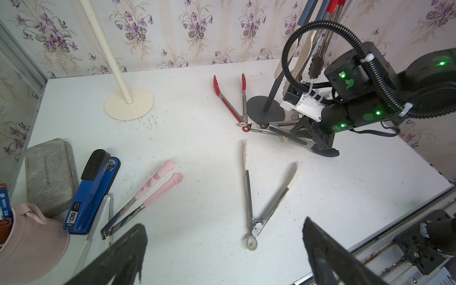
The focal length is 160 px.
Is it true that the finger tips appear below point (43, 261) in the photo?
no
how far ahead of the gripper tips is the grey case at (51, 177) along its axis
19.4 cm
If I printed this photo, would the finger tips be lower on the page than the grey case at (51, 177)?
yes
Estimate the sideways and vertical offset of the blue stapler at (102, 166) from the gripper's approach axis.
left 26.0 cm; down 11.1 cm
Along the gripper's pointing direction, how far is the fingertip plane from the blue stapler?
21.6 cm
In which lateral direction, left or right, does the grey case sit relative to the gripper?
left
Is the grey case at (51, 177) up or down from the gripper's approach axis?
down
